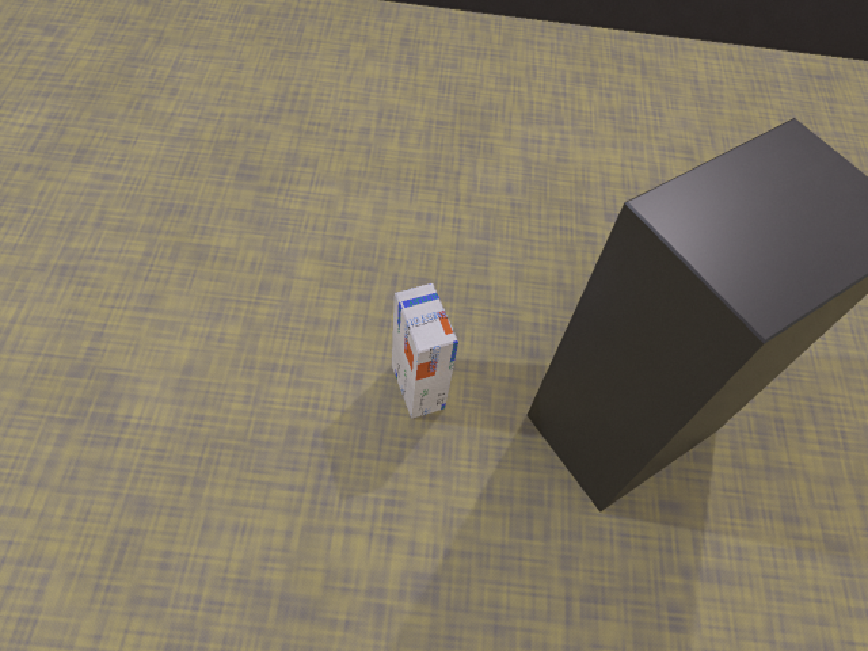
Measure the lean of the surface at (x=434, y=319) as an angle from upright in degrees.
90 deg
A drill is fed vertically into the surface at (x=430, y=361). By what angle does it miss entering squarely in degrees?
90 deg
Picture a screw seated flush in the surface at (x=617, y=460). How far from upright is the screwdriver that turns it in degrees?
90 deg
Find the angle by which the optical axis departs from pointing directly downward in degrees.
32 deg
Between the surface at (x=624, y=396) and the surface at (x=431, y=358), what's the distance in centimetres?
9 cm
